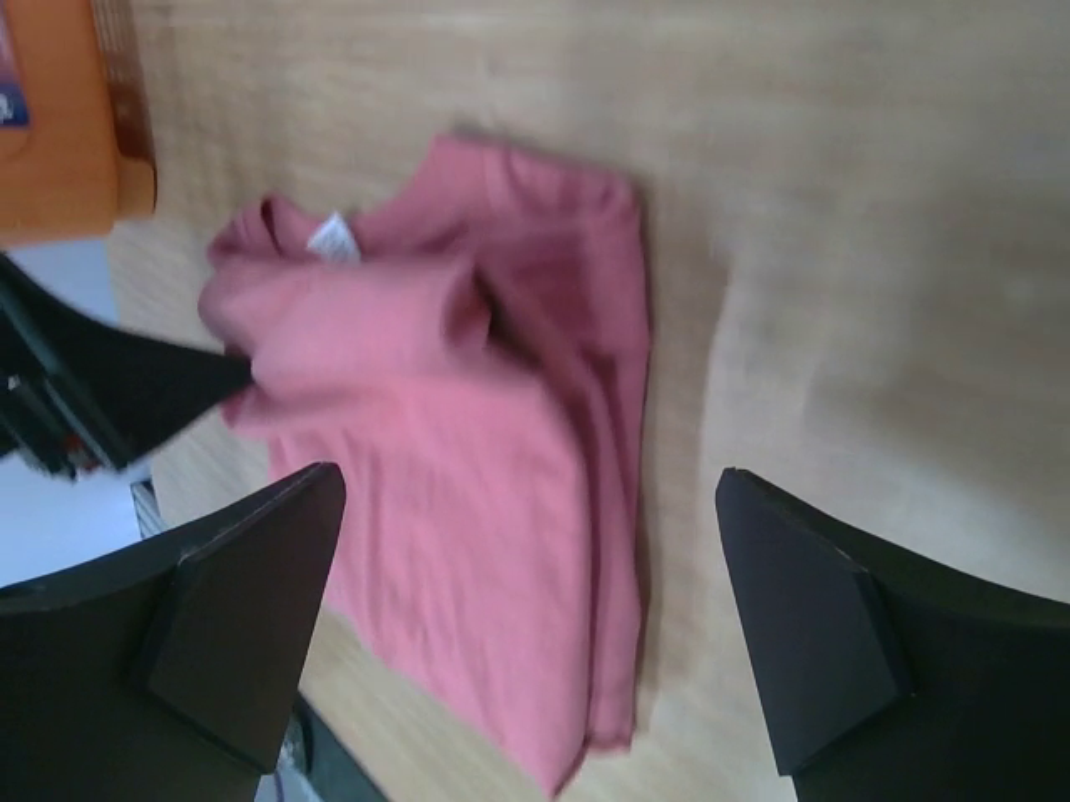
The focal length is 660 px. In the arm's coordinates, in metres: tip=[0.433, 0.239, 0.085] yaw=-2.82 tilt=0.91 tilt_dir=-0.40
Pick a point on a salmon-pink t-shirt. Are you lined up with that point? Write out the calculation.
Salmon-pink t-shirt: pixel (507, 585)
Where the gripper would land if it went straight down: (685, 409)
Gap right in the picture ≈ -0.057 m
Gap up in the picture ≈ -0.078 m
Picture right, in the arm's axes = (cos(yaw), sin(yaw)) = (cos(-2.82), sin(-2.82)) = (-0.949, -0.316)
Picture up, in the arm's axes = (-sin(yaw), cos(yaw)) = (0.316, -0.949)
Move = gap right × picture right + gap up × picture up = -0.057 × (-0.949, -0.316) + (-0.078) × (0.316, -0.949) = (0.029, 0.092) m
Target = tip + move = (0.433, 0.239) + (0.029, 0.092) = (0.462, 0.331) m
Length of the move = √(0.029² + 0.092²) = 0.096 m
Lined up (within 0.02 m)? 0.096 ≥ 0.02, so no
